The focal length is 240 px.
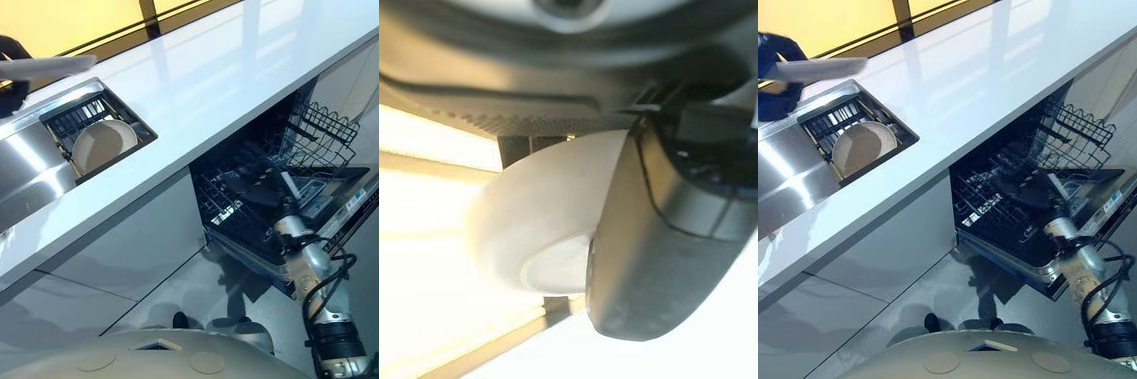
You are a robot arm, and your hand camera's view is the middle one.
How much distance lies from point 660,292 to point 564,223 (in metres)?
0.04

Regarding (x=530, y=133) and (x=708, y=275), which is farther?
(x=530, y=133)

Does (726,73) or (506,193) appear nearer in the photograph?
(726,73)

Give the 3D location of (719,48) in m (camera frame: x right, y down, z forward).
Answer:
(0.029, -0.027, 0.046)

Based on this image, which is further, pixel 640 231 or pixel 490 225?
pixel 490 225

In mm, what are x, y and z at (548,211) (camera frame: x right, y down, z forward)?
(-8, 9, 97)

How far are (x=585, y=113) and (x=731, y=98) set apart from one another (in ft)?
0.12

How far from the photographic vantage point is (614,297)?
7.7 cm

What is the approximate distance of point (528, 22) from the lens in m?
0.04

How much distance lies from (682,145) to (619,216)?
26 mm

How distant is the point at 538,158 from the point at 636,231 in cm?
5.4

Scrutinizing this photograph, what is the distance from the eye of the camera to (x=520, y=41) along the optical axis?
0.05 meters

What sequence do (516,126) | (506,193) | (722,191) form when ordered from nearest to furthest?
(722,191), (516,126), (506,193)

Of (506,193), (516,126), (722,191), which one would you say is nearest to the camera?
(722,191)

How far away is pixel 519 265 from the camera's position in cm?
11.2

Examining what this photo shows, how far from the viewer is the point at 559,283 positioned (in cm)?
13.5

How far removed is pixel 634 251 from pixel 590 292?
1.55 inches

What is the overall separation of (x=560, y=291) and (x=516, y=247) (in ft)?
0.17

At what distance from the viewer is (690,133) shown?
0.05 m

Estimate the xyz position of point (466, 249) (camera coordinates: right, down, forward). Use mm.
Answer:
(-50, 30, 120)

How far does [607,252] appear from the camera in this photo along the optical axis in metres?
0.08

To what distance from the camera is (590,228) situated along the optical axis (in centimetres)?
9.5

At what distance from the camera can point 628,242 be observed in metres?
0.06
